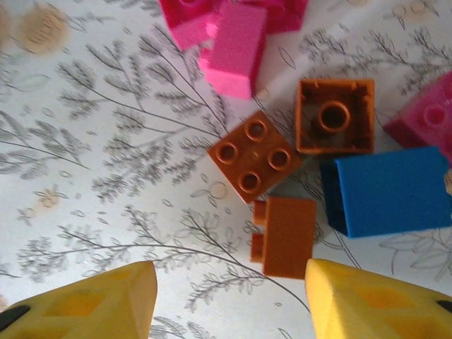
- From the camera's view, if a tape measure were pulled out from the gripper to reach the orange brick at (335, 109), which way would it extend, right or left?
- right
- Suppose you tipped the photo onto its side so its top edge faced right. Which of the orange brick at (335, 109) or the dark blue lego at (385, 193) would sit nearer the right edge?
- the orange brick
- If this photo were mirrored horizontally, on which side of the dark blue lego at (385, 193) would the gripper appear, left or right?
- right
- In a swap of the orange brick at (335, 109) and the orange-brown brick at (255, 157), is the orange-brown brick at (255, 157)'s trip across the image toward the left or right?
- right
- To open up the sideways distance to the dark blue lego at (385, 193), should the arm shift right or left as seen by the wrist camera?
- left
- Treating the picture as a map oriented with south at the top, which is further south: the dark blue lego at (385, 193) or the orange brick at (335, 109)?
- the orange brick
